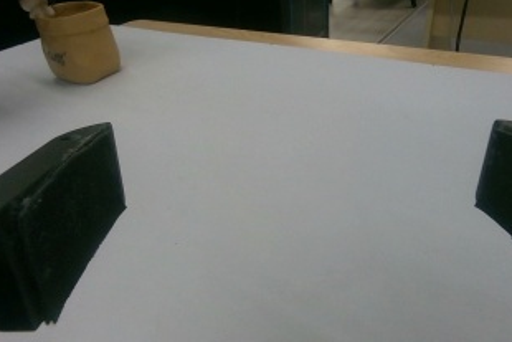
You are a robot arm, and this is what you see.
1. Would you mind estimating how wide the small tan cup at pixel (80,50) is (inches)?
2.9 inches.
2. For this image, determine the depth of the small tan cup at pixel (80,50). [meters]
0.392 meters.
